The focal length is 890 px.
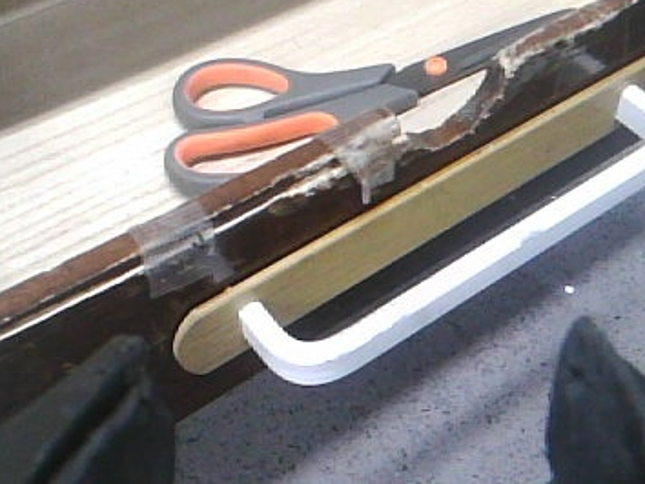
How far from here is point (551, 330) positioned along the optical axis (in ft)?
1.384

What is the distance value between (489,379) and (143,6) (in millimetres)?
236

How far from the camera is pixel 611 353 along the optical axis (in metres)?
0.101

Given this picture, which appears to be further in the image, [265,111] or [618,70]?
[265,111]

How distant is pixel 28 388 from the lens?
0.758 ft

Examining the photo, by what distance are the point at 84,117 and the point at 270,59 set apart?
0.082 m

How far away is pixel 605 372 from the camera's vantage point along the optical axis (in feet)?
0.329

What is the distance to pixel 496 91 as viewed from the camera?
26.9 centimetres

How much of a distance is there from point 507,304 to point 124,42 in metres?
0.218

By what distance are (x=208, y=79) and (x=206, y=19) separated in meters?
0.053

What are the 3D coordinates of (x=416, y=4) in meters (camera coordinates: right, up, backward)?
(0.043, 0.110, -0.408)

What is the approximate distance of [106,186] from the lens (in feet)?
1.133

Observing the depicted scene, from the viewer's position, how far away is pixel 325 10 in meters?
0.410

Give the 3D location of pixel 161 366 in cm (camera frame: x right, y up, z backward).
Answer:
(-4.5, -3.5, -25.6)

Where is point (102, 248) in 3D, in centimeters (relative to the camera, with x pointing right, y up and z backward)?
(-5.4, -0.1, -22.6)

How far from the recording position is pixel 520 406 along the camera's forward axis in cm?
39.7

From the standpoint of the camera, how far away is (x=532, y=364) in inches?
16.17

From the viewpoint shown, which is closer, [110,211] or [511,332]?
[110,211]

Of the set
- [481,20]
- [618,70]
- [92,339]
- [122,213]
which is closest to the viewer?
[92,339]

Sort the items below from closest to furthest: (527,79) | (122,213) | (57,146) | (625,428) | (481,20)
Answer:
(625,428) → (527,79) → (122,213) → (57,146) → (481,20)

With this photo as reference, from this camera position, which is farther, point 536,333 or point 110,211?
point 536,333

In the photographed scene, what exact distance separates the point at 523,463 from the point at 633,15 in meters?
0.192
